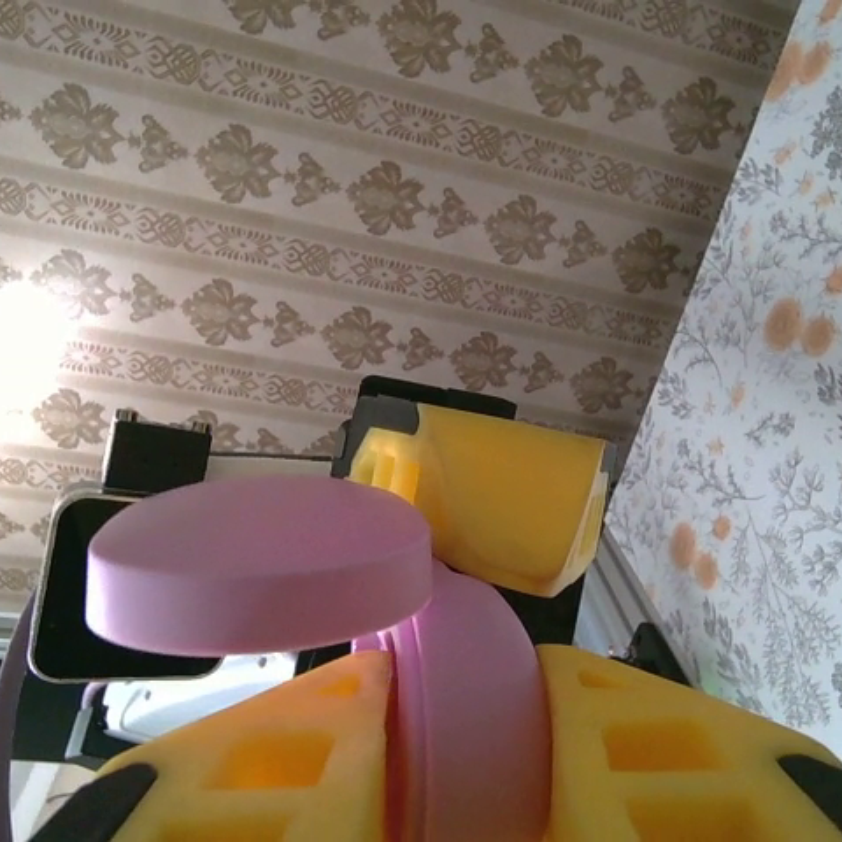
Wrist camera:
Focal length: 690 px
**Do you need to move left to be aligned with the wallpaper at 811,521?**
nope

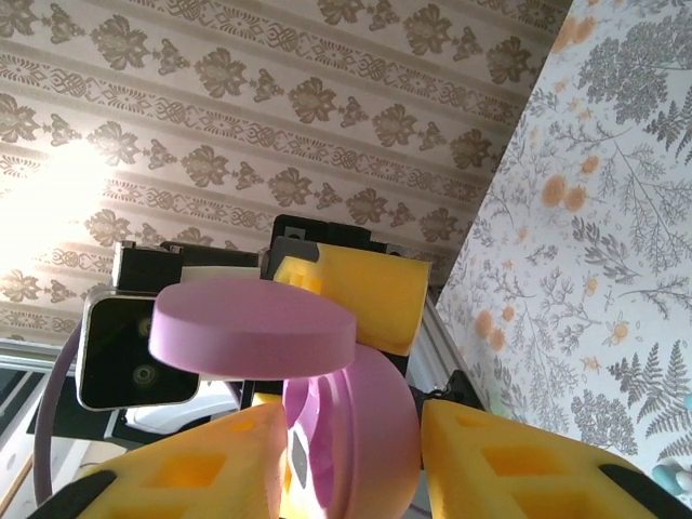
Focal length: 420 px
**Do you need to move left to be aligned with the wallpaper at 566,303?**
nope

